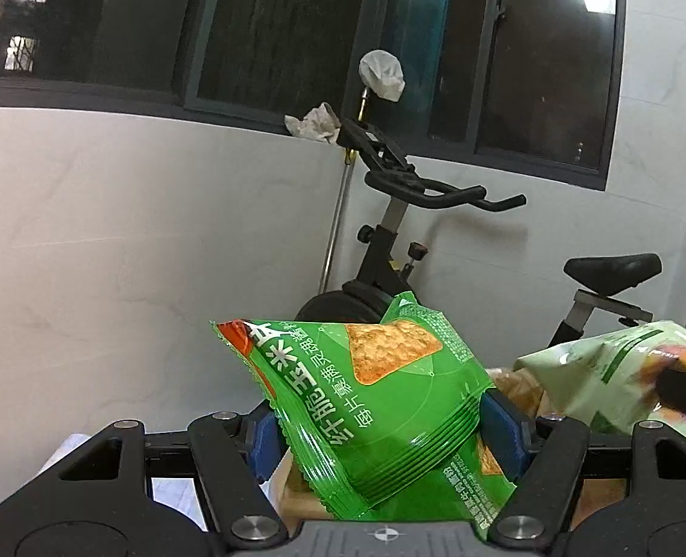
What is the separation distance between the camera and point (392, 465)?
0.119 metres

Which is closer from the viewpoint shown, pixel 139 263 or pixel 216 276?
pixel 139 263

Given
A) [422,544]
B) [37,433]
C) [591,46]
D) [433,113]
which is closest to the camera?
[422,544]

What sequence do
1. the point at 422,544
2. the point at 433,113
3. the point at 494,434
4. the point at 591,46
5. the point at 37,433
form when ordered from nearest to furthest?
the point at 422,544
the point at 494,434
the point at 37,433
the point at 591,46
the point at 433,113

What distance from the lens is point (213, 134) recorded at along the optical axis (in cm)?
117.1

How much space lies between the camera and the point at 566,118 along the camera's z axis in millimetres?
1237

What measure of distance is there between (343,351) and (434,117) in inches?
63.45

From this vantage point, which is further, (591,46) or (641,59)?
(591,46)

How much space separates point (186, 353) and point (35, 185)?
653 mm

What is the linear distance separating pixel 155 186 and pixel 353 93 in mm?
926

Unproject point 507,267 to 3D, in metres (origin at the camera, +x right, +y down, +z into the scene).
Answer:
(0.497, -0.036, 1.306)

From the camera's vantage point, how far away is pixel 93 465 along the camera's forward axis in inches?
3.18

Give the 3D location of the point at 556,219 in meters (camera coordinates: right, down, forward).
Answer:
(0.615, -0.175, 1.199)

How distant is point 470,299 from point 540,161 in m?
0.501

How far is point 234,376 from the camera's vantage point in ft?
4.666

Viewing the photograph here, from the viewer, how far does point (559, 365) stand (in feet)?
0.834

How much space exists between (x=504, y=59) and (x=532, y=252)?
0.699 metres

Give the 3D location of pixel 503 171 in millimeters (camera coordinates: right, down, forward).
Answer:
(492, -337, 1312)

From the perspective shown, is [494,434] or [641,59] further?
[641,59]

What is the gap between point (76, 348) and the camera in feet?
3.199

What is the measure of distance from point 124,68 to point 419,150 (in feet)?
3.380

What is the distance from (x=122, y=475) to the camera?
0.072 meters

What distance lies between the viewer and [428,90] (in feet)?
5.274
